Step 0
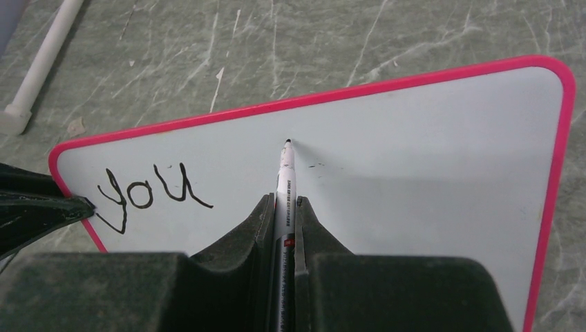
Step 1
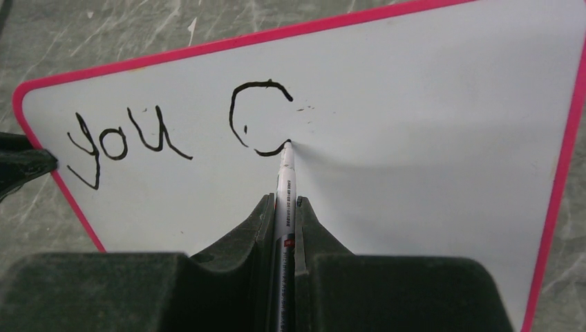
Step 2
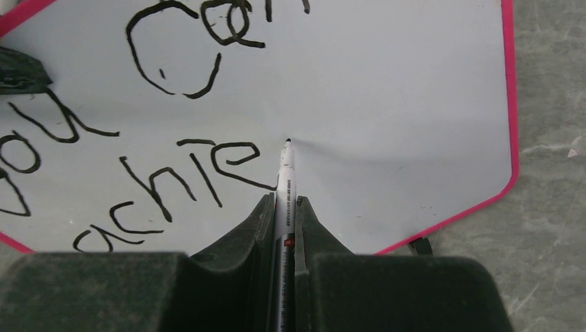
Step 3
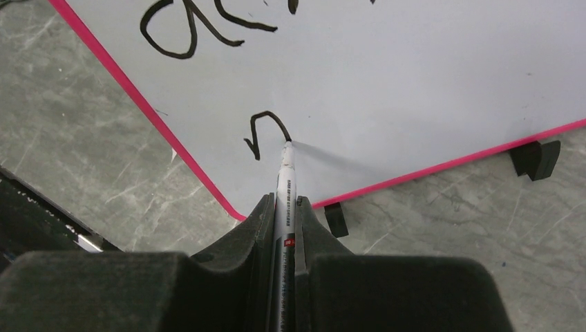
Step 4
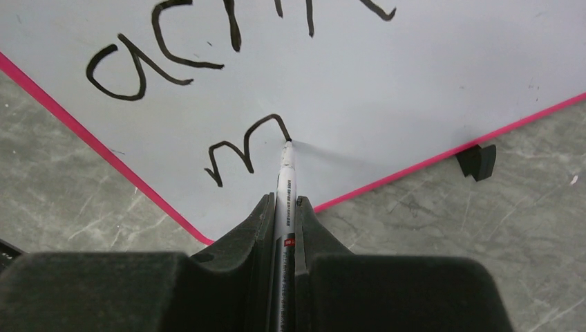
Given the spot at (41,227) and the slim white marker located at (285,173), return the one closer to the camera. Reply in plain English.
Of the two, the spot at (41,227) and the slim white marker located at (285,173), the one nearest the camera is the slim white marker located at (285,173).
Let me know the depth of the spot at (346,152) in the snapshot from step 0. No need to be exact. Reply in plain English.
From where the picture was taken, the spot at (346,152) in the snapshot from step 0 is about 7 inches away.
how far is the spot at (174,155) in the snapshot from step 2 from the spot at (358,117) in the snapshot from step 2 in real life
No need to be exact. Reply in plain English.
Measured in 3D, the distance from the spot at (358,117) in the snapshot from step 2 to the spot at (174,155) in the snapshot from step 2 is 5 inches.
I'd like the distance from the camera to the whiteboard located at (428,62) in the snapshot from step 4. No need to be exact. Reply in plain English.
Relative to the camera, the whiteboard located at (428,62) in the snapshot from step 4 sits at a depth of 7 inches.
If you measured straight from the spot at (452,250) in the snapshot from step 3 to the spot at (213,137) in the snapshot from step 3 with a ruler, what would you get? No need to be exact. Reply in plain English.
The spot at (452,250) in the snapshot from step 3 and the spot at (213,137) in the snapshot from step 3 are 8 inches apart.
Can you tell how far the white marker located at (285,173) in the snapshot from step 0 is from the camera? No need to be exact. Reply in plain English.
The depth at the white marker located at (285,173) in the snapshot from step 0 is 6 inches.
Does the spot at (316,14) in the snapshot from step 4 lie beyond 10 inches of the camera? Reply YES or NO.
NO.
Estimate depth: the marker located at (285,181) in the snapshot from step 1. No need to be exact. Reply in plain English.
The marker located at (285,181) in the snapshot from step 1 is at a depth of 6 inches.
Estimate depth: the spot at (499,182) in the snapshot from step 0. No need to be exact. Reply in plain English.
The camera sees the spot at (499,182) in the snapshot from step 0 at a depth of 7 inches.
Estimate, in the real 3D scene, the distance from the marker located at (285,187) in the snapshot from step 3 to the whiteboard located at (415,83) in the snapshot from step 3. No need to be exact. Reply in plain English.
Going straight from the marker located at (285,187) in the snapshot from step 3 to the whiteboard located at (415,83) in the snapshot from step 3 covers 4 inches.
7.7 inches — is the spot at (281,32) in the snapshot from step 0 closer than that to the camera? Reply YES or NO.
NO.
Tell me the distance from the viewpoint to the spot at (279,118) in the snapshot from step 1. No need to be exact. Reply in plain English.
The estimated depth of the spot at (279,118) in the snapshot from step 1 from the camera is 8 inches.
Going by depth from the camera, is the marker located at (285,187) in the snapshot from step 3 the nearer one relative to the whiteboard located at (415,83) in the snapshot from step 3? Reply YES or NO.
YES.
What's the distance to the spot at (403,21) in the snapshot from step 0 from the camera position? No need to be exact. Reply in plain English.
Relative to the camera, the spot at (403,21) in the snapshot from step 0 sits at a depth of 17 inches.
